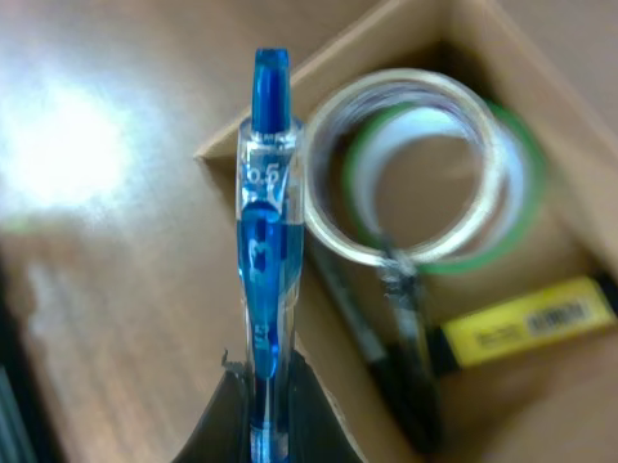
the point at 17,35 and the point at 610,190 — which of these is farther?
the point at 17,35

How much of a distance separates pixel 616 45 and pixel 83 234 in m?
0.382

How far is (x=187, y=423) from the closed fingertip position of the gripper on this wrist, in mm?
239

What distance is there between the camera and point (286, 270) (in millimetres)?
78

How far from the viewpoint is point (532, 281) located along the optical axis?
9.49 inches

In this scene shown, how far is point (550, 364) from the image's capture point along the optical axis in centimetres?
23.6

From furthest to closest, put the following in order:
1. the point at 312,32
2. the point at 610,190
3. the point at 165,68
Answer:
the point at 165,68, the point at 312,32, the point at 610,190

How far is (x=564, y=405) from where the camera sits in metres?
0.233

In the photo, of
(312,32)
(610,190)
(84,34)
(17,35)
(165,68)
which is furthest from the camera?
(17,35)

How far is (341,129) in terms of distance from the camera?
0.215 metres

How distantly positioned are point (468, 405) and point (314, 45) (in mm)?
247

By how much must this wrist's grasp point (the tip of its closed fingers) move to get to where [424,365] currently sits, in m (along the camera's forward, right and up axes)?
(0.134, 0.069, -0.037)

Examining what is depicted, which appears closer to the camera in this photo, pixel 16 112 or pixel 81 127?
pixel 81 127

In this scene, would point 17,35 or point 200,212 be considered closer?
point 200,212

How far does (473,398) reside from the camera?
244mm

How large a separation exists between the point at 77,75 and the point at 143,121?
0.294ft

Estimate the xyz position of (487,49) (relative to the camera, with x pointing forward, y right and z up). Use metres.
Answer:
(0.186, 0.076, 0.078)

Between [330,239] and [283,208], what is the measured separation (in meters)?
0.124

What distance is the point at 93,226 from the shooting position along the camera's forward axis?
33.2 cm

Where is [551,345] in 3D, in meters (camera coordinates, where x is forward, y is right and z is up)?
(0.236, 0.130, -0.061)

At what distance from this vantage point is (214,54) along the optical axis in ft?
1.020

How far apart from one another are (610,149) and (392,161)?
0.125 m

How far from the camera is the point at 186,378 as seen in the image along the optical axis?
0.298m

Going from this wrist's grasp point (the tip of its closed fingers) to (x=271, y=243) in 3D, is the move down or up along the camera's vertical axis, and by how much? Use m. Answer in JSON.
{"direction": "up", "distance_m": 0.032}

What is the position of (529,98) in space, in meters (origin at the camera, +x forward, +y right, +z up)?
(0.181, 0.091, 0.055)

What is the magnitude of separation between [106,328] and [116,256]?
5.8 centimetres

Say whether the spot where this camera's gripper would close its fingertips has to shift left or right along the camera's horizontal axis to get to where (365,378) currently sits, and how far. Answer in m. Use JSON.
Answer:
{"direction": "right", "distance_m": 0.039}
